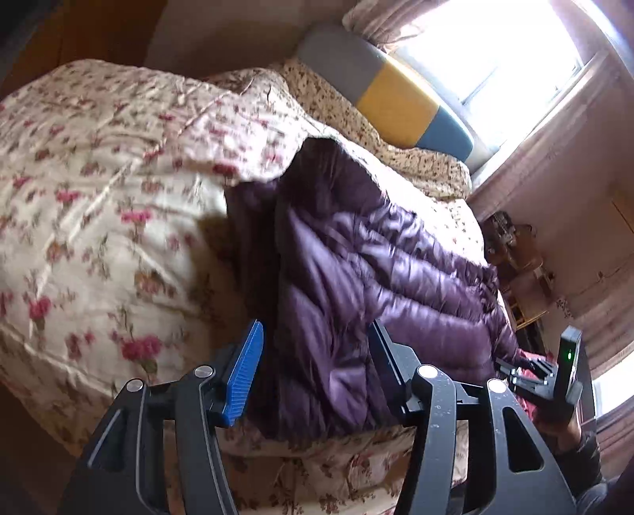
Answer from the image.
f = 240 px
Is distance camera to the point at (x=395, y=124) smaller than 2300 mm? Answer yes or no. Yes
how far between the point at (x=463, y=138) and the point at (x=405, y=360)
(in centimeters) Around 152.6 cm, point to point.
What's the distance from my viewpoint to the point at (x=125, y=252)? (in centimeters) The camera is 15.4 cm from the point at (x=125, y=252).
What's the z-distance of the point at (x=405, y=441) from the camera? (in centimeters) Looks like 22.3 cm.
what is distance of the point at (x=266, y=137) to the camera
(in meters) About 0.378 m.
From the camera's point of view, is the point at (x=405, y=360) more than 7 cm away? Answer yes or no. Yes
